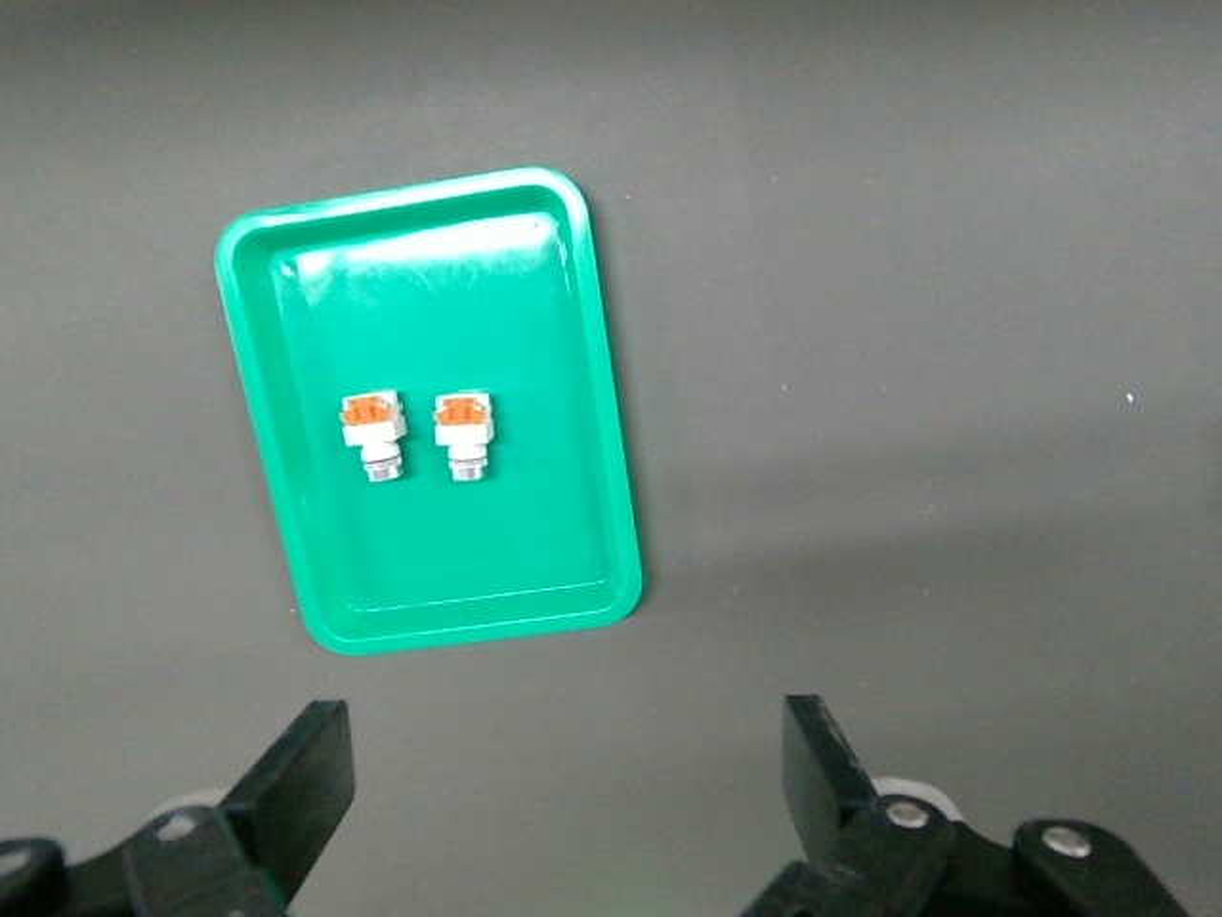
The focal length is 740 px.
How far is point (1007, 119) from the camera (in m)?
0.497
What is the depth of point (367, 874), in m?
0.652
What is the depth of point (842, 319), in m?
0.530
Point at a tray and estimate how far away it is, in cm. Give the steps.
Position in the image: (455, 285)
Edges: (393, 189), (468, 641)
Size in the image = sqrt((468 - 393)**2 + (641 - 189)**2) = 458 px
True size ~ 33.3 cm
Depth = focal length * true size / size in the image = 740 * 33.3 / 458 = 53.8 cm
